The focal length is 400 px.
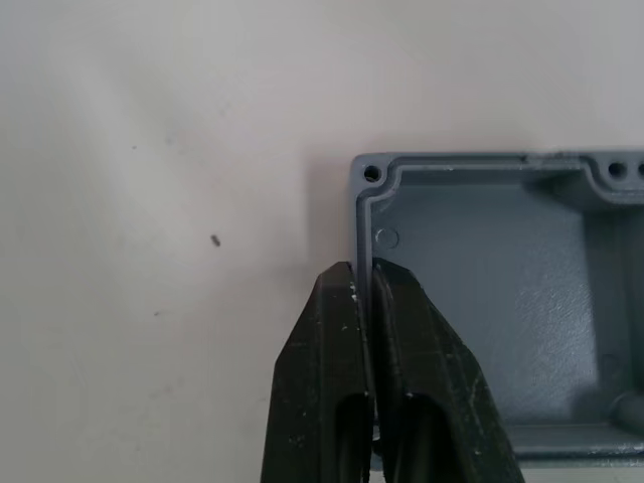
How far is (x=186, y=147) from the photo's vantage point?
112mm

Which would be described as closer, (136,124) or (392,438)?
(392,438)

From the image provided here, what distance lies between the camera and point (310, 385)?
0.061 metres

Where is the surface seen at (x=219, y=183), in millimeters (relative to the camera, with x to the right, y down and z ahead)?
(-28, -16, 110)

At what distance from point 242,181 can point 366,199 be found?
3.8cm

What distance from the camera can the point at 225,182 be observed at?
110mm

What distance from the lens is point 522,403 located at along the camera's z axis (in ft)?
0.312

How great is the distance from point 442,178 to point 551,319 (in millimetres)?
45

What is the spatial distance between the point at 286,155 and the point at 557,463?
9.9 cm

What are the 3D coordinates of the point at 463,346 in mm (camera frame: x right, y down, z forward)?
(23, 18, 65)

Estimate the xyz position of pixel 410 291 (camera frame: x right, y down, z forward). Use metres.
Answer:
(0.017, 0.010, 0.076)

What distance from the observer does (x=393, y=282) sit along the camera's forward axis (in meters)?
0.079

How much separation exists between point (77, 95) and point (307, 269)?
8.3cm

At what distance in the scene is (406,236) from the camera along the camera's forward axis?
0.330ft

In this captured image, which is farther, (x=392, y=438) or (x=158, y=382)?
(x=158, y=382)

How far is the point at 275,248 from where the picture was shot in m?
0.108

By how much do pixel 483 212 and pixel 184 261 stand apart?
0.080 meters

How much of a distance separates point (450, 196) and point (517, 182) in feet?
0.056

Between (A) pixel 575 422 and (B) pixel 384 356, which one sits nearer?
(B) pixel 384 356

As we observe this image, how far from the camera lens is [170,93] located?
113 millimetres

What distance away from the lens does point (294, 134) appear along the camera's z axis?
0.112 meters
